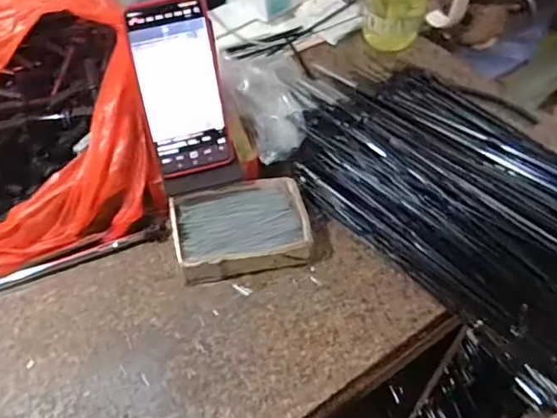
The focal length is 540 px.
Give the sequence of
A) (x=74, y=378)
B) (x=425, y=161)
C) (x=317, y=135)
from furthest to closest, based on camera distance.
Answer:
(x=317, y=135) → (x=425, y=161) → (x=74, y=378)

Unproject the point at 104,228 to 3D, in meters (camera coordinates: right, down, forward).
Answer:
(-0.177, 0.020, 0.541)

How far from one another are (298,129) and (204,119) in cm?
12.2

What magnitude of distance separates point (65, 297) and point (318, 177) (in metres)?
0.285

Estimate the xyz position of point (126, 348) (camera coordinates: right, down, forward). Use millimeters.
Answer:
(-139, 126, 492)

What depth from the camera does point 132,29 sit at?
0.471 m

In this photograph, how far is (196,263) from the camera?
1.663ft

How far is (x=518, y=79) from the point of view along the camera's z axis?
1.237 meters

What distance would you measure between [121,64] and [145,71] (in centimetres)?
4.2

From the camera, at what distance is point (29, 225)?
48.9 centimetres

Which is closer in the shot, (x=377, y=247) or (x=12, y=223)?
(x=12, y=223)

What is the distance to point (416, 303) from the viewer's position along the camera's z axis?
0.529 meters

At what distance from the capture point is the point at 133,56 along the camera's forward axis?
0.479m

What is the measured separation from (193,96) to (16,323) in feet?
0.901

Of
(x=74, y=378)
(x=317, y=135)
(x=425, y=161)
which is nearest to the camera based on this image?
(x=74, y=378)

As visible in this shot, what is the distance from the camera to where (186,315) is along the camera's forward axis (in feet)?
1.687

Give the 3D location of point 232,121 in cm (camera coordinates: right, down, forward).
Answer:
(-5.3, -9.7, 59.6)

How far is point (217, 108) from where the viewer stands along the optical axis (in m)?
0.523

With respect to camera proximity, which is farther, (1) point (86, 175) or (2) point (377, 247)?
(2) point (377, 247)

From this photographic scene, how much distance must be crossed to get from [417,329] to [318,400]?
0.370 feet

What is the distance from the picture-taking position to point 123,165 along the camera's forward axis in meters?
0.519

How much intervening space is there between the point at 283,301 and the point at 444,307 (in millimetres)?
148
